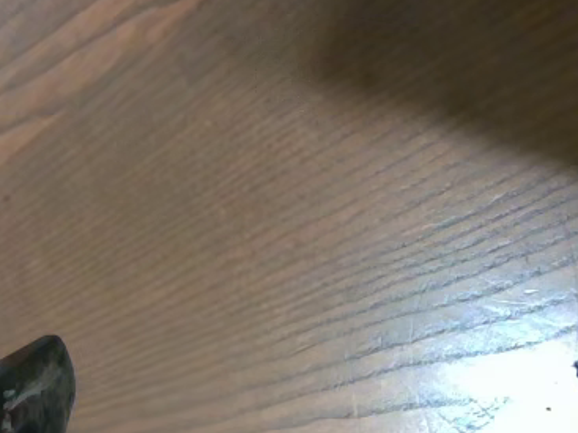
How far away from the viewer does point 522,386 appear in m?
0.167

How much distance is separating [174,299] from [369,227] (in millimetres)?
96

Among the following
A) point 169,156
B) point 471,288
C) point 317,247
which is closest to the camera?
point 471,288

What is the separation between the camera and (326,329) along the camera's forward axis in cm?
19.5

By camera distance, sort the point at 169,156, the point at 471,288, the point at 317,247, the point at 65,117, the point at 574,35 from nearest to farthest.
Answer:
the point at 574,35 → the point at 471,288 → the point at 317,247 → the point at 169,156 → the point at 65,117

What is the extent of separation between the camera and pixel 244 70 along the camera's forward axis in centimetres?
19.3

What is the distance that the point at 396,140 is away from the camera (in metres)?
0.172

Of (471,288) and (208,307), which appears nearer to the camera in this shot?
(471,288)

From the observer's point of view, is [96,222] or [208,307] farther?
[96,222]

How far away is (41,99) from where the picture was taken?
242 mm

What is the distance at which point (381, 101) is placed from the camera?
6.76 inches

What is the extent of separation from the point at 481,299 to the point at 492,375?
0.086ft

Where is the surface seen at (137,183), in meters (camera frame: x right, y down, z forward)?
(-0.065, -0.015, 0.225)

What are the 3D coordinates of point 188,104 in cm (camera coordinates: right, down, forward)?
(-4.0, -4.5, 20.6)

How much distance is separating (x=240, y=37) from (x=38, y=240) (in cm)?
14.8

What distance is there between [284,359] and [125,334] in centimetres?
8.2

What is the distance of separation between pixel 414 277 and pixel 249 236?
0.218 feet

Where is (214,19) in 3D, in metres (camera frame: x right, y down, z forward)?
(-0.028, -0.076, 0.195)

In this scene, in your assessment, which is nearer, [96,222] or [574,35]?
[574,35]

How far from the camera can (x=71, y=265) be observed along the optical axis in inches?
9.85

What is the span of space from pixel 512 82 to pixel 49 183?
0.208m

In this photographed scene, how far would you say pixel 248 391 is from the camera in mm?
216

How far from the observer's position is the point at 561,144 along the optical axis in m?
0.150
